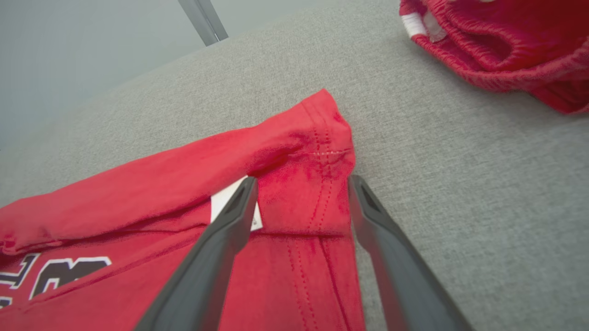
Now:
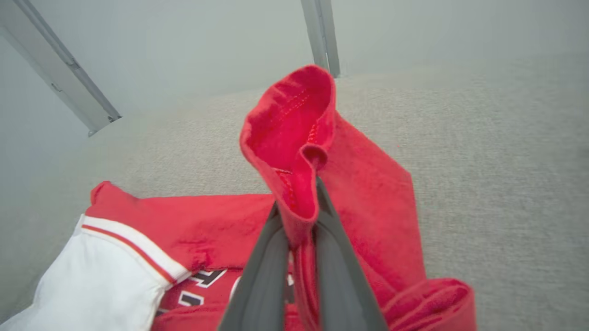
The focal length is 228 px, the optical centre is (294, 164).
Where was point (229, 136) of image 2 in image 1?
[96, 127]
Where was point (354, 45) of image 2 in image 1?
[237, 15]
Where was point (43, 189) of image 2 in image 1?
out of view
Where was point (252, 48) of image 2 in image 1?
[132, 40]
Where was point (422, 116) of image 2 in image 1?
[266, 53]
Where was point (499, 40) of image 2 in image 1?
out of view
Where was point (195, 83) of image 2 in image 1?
[84, 95]
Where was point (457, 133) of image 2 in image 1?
[290, 58]
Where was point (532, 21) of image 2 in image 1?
out of view
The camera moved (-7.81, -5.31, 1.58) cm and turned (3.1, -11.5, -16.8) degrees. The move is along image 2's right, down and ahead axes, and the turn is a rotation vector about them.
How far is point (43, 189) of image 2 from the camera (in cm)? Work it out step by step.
Same point in image 1: out of view, so can't triangulate
Estimated depth ~ 36.8 cm
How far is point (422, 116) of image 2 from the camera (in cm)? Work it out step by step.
Same point in image 1: (266, 53)
Lens distortion: small
With the camera's turn undone = (266, 53) rotated by (-3.1, 11.5, 16.8) degrees = (342, 70)
Shift in x = 342 - 422 = -80 px
Pixels from centre = 342 - 294 = 48 px
Depth = (focal length * move right - pixels from centre * move ahead) / shift = (228 * (-7.81) - 48 * 1.58) / (-80) = (-1780.68 - 75.84) / (-80) = -1856.52 / (-80) = 23.2 cm
